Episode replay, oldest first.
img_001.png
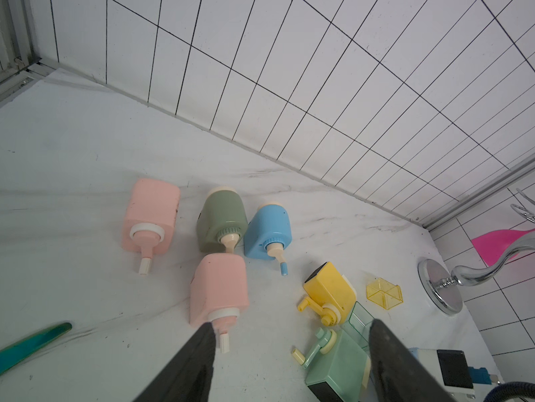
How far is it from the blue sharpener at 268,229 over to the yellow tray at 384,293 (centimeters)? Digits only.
29.5
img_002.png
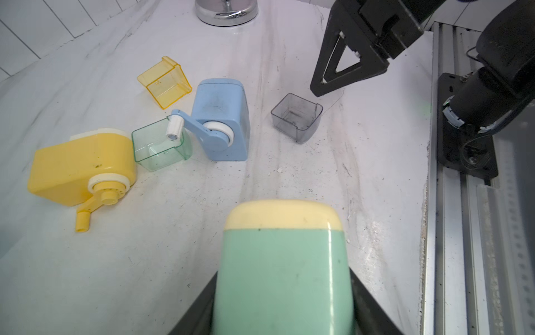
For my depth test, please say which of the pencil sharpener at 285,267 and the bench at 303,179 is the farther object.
bench
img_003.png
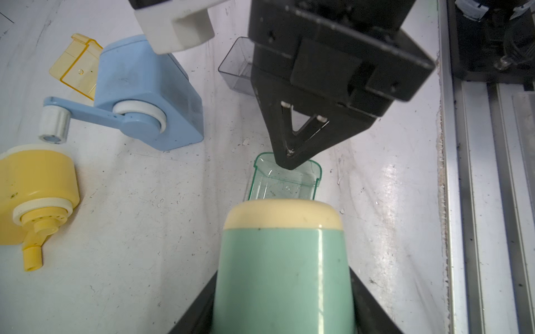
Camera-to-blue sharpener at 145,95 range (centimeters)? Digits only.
13.4
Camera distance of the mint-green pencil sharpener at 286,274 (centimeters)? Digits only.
6.4
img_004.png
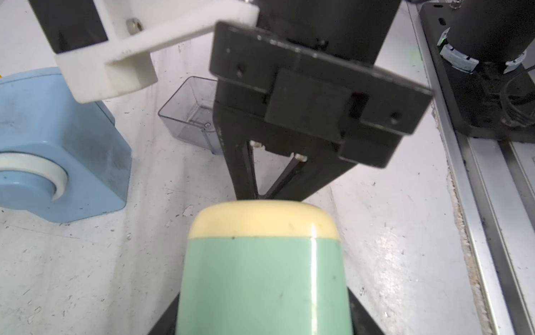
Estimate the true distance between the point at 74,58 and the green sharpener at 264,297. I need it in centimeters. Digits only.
10.8
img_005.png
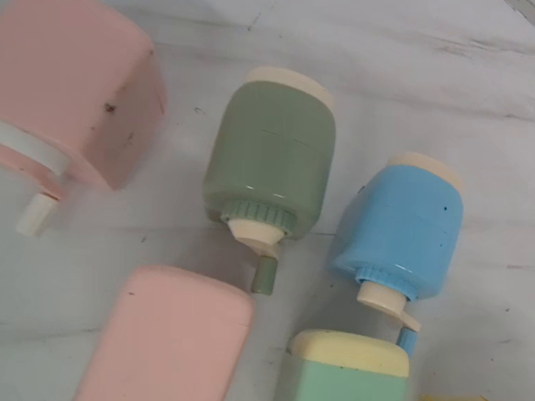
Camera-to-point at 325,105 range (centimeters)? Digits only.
25.2
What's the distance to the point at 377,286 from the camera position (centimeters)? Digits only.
24.0
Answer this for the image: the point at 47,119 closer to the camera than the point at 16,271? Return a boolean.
true
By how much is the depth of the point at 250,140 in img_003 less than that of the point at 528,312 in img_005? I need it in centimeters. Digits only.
12.1
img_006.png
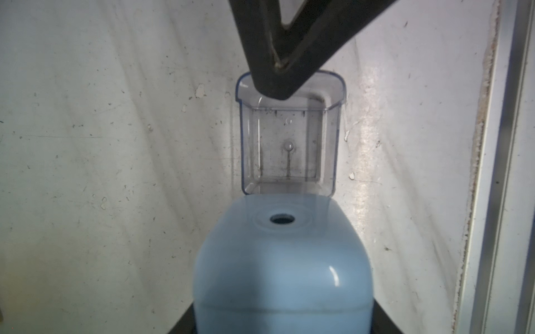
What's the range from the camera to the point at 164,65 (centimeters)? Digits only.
12.2
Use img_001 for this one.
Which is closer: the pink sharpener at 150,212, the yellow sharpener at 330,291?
pink sharpener
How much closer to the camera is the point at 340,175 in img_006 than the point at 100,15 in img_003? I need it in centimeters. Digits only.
17.4
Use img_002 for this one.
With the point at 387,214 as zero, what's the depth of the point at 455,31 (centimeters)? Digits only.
19.9
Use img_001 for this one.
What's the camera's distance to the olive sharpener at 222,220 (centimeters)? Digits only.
31.1
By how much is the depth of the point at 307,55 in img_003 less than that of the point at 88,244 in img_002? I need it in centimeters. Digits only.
13.1
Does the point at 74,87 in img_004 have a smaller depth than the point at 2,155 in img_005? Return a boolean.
true
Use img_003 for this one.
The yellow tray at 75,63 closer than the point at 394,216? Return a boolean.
false
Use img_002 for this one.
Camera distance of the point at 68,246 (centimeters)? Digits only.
19.8
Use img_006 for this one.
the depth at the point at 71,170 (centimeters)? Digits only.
13.1
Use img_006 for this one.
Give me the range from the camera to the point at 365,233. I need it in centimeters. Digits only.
12.7
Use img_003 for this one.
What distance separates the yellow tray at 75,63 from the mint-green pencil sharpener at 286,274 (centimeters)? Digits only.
31.5
